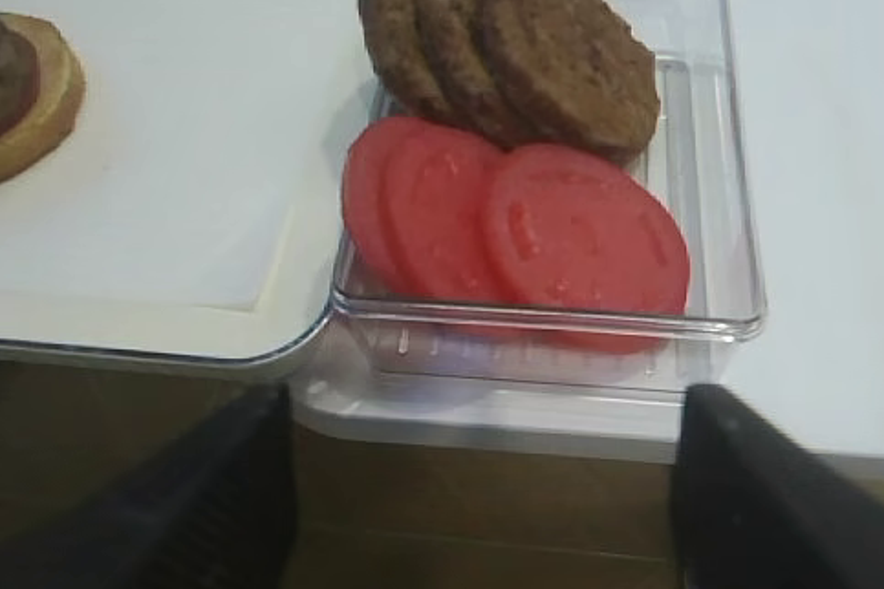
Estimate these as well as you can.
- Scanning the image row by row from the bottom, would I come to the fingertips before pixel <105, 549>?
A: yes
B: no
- B
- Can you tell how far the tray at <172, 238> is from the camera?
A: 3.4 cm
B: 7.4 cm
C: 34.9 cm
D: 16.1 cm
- C
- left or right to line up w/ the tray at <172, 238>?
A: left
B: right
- A
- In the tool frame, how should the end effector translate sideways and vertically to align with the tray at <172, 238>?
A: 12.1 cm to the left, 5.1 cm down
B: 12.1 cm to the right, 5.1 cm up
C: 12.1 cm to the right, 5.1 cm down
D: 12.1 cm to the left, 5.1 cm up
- A
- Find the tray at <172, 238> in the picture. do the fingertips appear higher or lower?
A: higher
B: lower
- B
